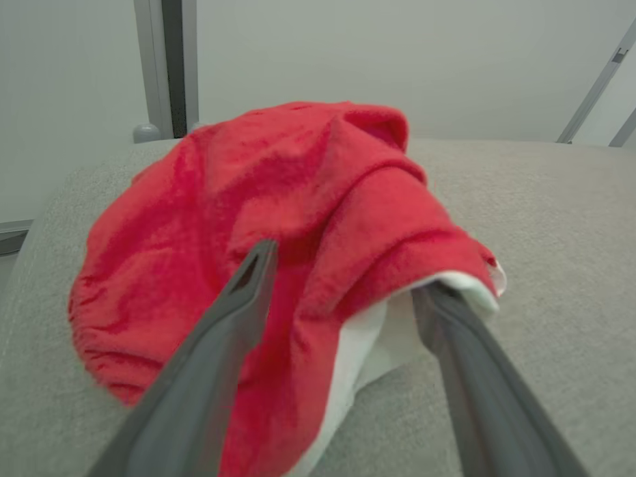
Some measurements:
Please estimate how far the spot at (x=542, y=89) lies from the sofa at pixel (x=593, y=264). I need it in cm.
Roughly 77.8 cm.

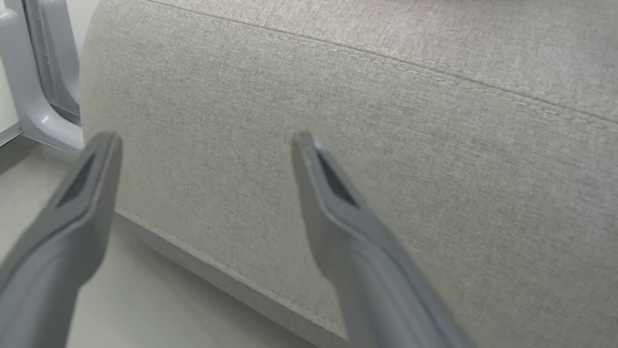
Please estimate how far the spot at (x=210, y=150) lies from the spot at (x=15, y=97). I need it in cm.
Roughly 40.9 cm.

